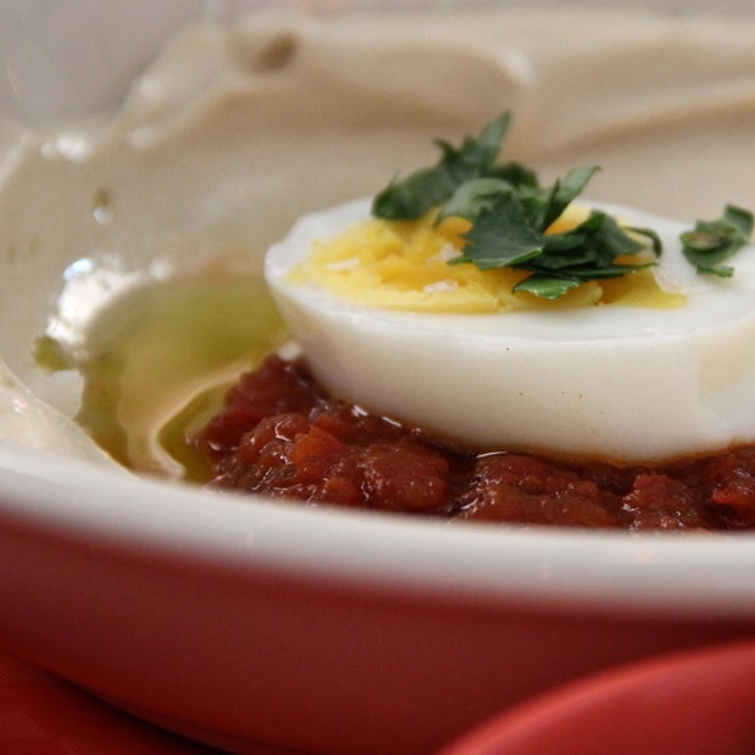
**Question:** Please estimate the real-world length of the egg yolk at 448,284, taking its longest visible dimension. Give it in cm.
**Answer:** Probably 4.0 centimeters.

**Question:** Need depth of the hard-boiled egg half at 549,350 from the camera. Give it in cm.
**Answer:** The hard-boiled egg half at 549,350 sits about 20.1 centimeters away.

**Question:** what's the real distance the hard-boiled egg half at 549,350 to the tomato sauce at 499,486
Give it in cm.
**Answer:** I get 1.6 centimeters.

